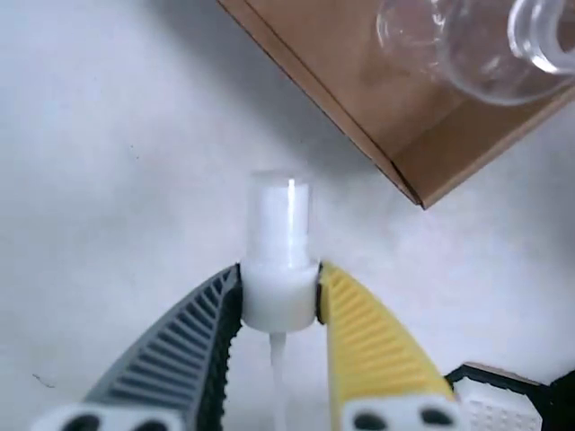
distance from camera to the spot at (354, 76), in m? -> approximately 0.192m
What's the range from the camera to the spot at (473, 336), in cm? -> approximately 25.1cm
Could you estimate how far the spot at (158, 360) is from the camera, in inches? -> approximately 3.5in
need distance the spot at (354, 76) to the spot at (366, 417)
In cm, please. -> approximately 15.6cm
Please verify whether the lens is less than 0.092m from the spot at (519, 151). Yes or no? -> no
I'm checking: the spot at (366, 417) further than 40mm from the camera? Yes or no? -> yes
